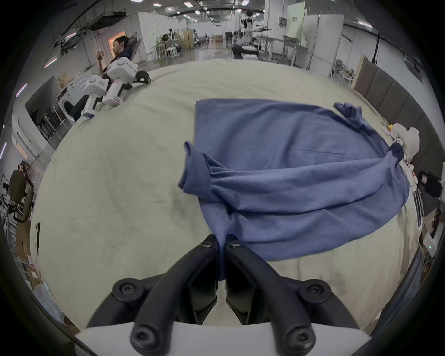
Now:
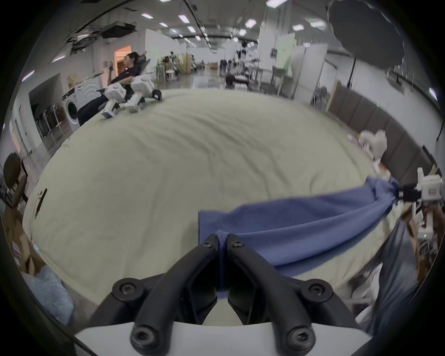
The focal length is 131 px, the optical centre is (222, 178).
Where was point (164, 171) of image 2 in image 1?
[130, 228]
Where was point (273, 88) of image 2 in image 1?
[286, 59]
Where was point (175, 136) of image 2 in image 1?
[150, 145]
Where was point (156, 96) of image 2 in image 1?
[142, 79]
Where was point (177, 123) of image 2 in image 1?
[157, 118]
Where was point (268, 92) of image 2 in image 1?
[280, 63]
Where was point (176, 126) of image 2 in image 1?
[155, 123]
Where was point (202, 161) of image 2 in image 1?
[187, 208]
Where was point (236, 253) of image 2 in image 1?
on the gripper
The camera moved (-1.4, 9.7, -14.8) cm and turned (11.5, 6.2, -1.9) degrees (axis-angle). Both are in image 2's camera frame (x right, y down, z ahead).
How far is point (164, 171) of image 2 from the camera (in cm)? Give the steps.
In image 1: (130, 228)
Lens distortion: too large to triangulate
Depth ≈ 25.1 cm
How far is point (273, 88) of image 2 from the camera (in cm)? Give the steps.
In image 1: (286, 59)
Lens distortion: too large to triangulate
Depth ≈ 381.1 cm
